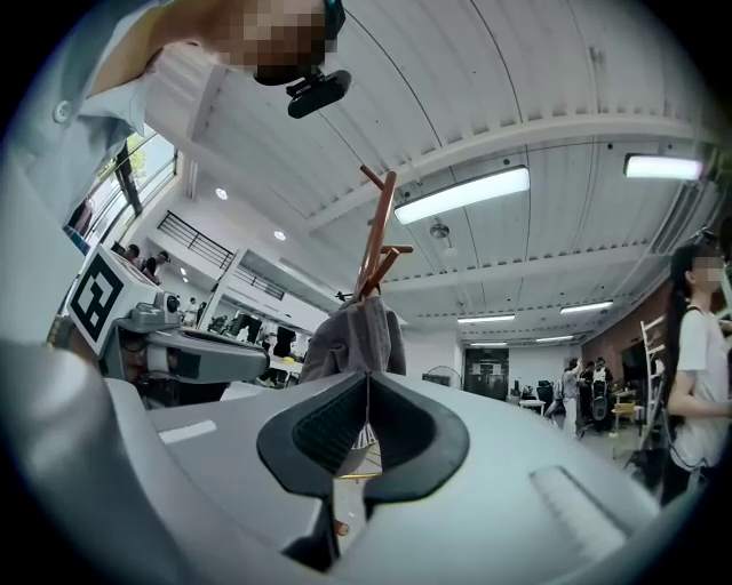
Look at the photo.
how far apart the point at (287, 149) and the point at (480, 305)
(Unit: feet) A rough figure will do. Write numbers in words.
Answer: fifteen feet
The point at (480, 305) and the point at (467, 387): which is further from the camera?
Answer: the point at (467, 387)
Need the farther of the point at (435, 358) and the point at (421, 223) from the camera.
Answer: the point at (435, 358)
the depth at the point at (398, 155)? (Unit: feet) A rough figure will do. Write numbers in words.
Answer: five feet
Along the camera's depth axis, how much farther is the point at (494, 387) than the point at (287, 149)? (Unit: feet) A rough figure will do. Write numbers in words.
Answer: twelve feet
